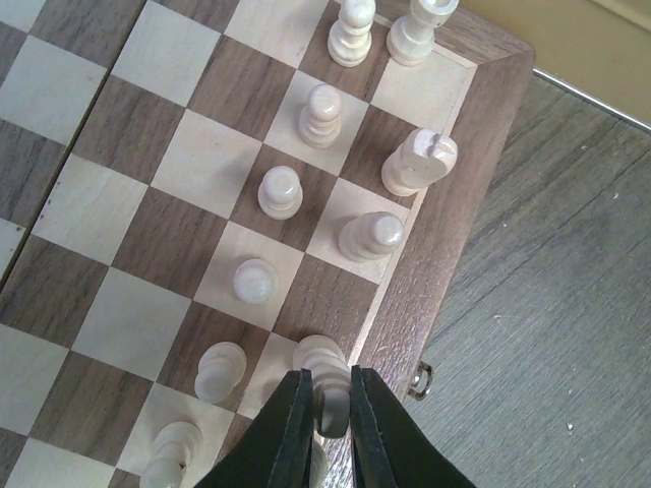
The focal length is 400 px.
The small metal clasp is positioned to the gripper's right.
The gap between the jaw tips and the board at x=116, y=297 is about 9 cm.
As far as I can tell, the small metal clasp is 15 cm from the camera.
